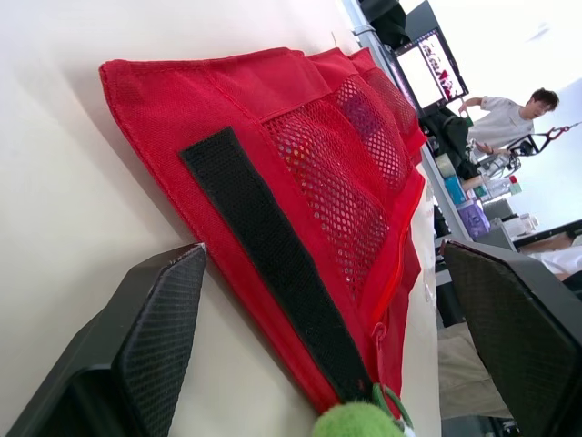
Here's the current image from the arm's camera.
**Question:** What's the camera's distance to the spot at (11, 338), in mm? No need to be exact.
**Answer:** Its depth is about 63 mm.

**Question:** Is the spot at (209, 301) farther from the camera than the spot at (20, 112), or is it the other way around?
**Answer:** The spot at (209, 301) is further.

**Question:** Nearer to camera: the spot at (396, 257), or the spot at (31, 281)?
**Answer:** Looks like the spot at (31, 281).

